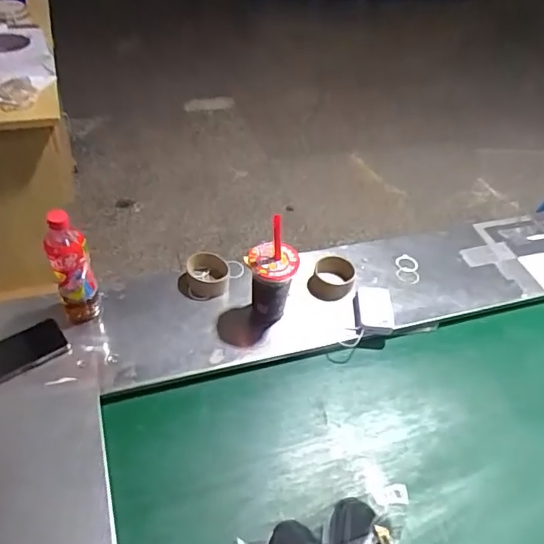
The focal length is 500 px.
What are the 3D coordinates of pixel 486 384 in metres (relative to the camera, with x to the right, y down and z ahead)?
(0.394, 0.205, 0.924)

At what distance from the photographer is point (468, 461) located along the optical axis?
809 millimetres

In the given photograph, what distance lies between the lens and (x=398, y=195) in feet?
8.27

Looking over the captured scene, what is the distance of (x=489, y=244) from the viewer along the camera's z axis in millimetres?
1149

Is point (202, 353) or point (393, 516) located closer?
point (393, 516)

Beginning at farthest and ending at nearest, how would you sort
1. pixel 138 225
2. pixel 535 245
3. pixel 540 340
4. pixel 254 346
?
pixel 138 225 > pixel 535 245 > pixel 540 340 > pixel 254 346

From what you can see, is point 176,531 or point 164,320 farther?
point 164,320

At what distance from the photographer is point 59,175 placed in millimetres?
1477

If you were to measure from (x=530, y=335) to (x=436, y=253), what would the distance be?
24.9 cm

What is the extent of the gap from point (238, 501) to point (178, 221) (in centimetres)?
153.7

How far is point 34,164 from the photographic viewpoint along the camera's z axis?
4.748ft

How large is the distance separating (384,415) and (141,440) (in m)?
0.40

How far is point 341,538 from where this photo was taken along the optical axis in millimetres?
650

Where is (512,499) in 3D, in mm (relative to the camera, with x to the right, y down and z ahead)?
(368, 349, 774)

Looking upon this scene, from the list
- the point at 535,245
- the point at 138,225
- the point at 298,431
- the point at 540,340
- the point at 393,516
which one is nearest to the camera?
the point at 393,516

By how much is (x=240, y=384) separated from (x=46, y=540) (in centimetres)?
35.4

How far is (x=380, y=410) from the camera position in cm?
85.9

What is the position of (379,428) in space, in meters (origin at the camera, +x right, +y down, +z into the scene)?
(0.178, 0.260, 0.839)

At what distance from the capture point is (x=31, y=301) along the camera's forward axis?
36.07 inches

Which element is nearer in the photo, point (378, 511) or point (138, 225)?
point (378, 511)

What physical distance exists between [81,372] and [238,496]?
32.6cm

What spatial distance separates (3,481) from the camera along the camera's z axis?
719mm

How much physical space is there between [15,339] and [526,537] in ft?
2.82
